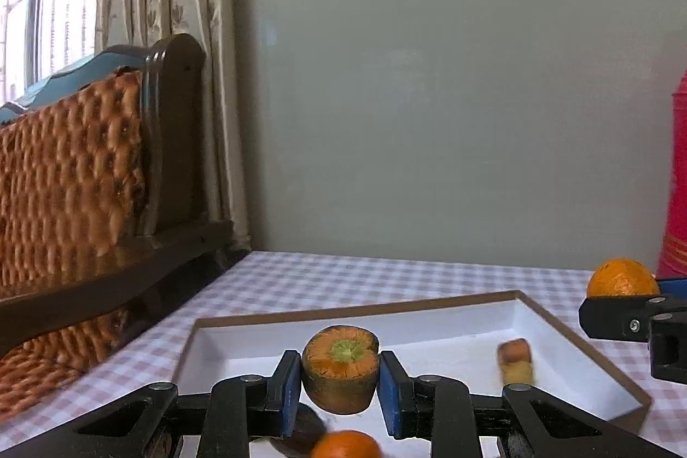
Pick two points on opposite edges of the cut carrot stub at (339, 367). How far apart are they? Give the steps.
Physical size ≈ 3.3 cm
Edges: (338, 415), (341, 325)
Size in the image = √((341 − 338)² + (415 − 325)²) = 90 px
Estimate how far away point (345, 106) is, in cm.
64.4
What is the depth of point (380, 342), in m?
0.393
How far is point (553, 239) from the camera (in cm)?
59.9
